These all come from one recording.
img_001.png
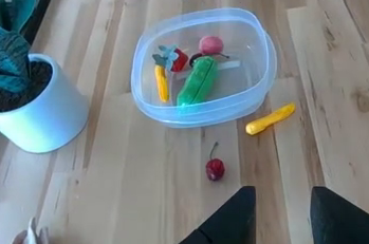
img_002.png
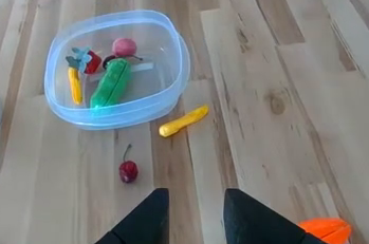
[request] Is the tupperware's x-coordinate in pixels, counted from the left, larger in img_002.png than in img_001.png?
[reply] No
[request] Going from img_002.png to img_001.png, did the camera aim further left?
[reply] Yes
